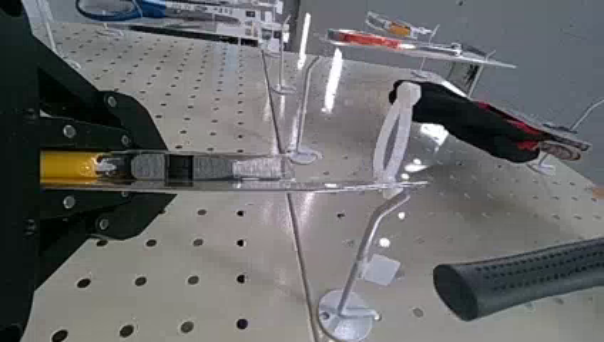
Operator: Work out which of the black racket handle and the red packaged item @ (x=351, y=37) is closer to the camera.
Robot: The black racket handle.
